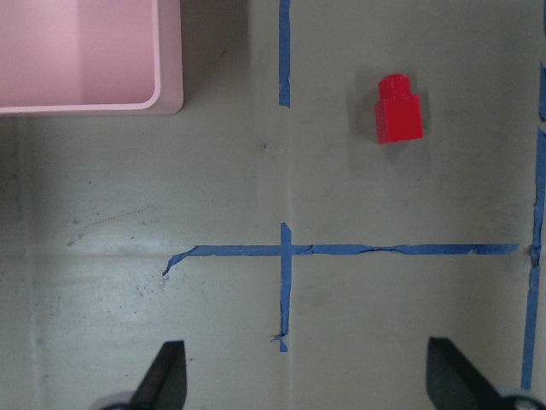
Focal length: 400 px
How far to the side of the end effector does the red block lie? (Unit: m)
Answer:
Right by 0.09 m.
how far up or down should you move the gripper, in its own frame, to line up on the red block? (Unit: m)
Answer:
Up by 0.11 m.
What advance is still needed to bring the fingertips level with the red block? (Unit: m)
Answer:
0.19 m.
